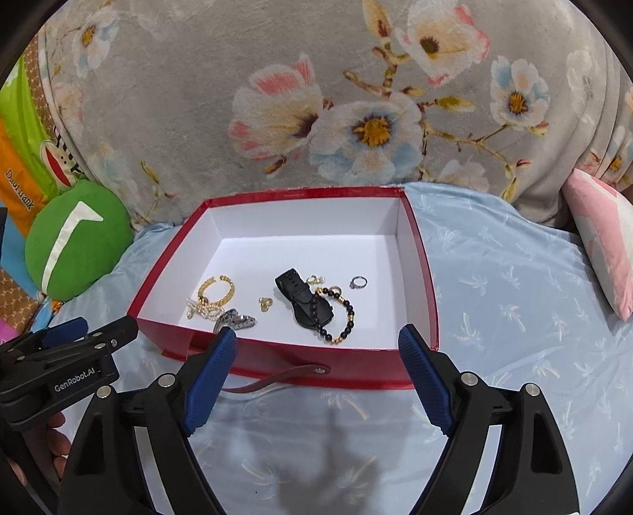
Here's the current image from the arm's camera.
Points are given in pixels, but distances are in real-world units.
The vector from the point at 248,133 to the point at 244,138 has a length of 0.6 in.
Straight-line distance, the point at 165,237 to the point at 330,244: 14.7 in.
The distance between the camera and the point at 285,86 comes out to 12.3 in.
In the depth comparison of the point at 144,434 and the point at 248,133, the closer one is the point at 144,434.
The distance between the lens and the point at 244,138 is 15.4 in.
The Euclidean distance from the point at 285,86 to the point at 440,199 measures 13.7 in.
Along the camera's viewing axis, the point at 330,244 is 15.4 in out.
